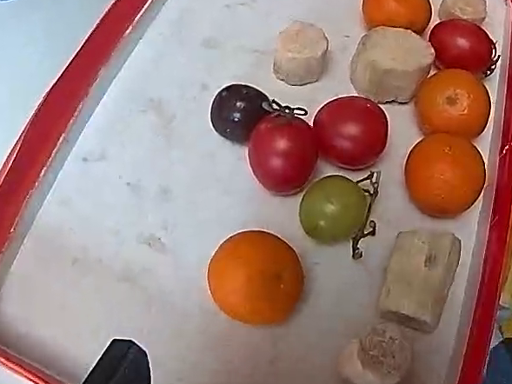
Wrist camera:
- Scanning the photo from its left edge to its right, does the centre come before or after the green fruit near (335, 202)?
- Before
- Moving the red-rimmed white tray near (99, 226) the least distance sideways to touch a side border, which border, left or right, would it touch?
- Left
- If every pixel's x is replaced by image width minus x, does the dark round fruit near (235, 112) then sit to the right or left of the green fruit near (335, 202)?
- Right
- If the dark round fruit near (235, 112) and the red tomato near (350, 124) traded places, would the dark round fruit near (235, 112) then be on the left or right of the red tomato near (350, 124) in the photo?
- Right
